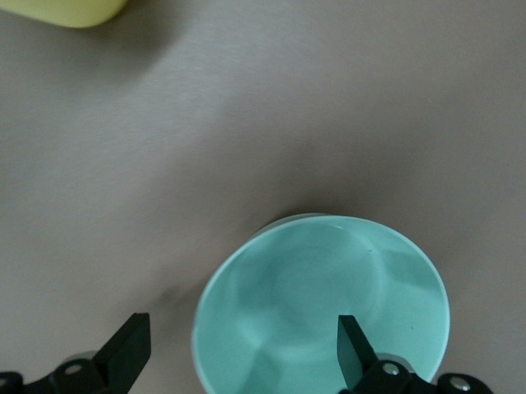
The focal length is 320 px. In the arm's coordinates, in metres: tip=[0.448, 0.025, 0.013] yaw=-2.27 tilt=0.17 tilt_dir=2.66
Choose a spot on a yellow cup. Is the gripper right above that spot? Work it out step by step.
Yellow cup: pixel (62, 12)
Where the gripper would land: (246, 295)
Error right in the picture ≈ -0.073 m
Error up in the picture ≈ 0.146 m
Picture right, in the arm's axes = (cos(yaw), sin(yaw)) = (cos(-2.27), sin(-2.27)) = (-0.644, -0.765)
Picture up, in the arm's axes = (-sin(yaw), cos(yaw)) = (0.765, -0.644)
Move = error right · picture right + error up · picture up = -0.073 · (-0.644, -0.765) + 0.146 · (0.765, -0.644) = (0.159, -0.038) m
Target = tip + move = (0.448, 0.025) + (0.159, -0.038) = (0.607, -0.013) m
Length of the move = √(0.159² + (-0.038)²) = 0.163 m
Lined up (within 0.02 m)? 0.163 ≥ 0.02, so no
